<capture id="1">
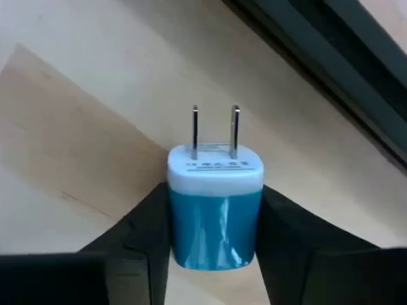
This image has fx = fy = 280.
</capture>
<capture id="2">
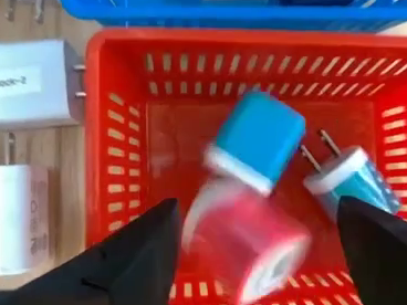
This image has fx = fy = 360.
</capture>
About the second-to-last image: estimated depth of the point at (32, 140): 10.1 centimetres
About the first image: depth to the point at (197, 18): 9.4 centimetres
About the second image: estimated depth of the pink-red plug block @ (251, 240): 13.4 centimetres
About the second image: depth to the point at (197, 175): 18.2 centimetres
